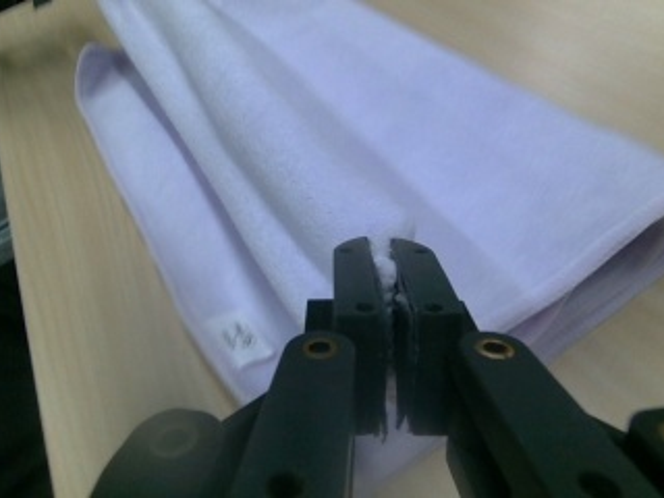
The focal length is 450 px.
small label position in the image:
column 241, row 339
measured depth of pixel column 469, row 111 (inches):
8.4
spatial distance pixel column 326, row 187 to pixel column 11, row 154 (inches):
11.3
